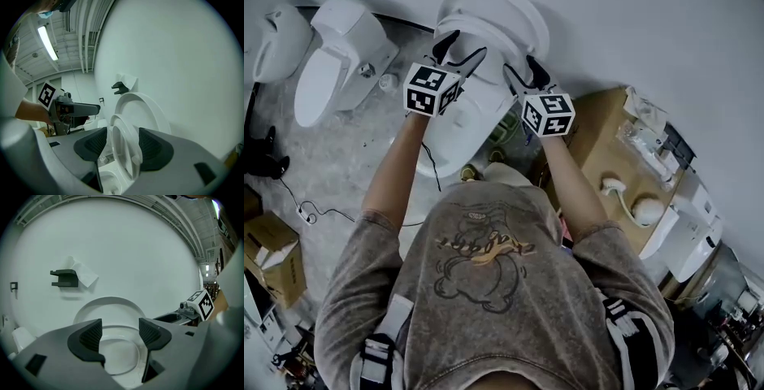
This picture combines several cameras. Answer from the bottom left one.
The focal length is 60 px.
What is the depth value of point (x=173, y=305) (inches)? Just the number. 23.4
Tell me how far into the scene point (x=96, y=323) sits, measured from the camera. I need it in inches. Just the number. 2.7
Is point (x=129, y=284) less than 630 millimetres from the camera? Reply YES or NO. YES
